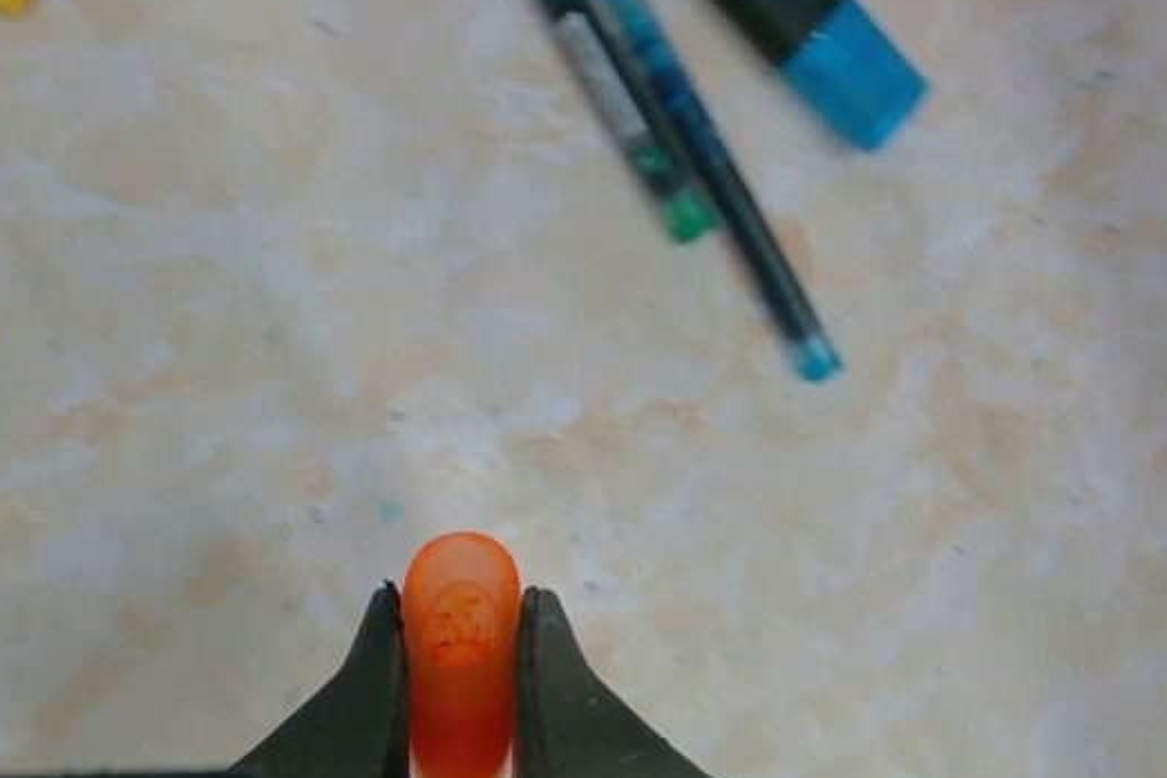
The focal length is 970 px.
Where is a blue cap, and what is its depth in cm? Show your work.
Pixel: (850, 72)
Opposite edges: (814, 32), (904, 122)
Size in the image = sqrt((904 - 814)^2 + (122 - 32)^2) = 127 px
Actual size: about 3.2 cm
Depth = focal length * actual size / size in the image = 970 * 3.2 / 127 = 24.4 cm
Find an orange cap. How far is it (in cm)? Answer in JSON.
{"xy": [461, 600], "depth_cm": 12.7}
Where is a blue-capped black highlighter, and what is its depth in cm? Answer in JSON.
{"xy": [790, 5], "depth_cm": 22.9}
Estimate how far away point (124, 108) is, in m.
0.194
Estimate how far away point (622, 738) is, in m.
0.089
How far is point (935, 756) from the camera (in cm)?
26.1
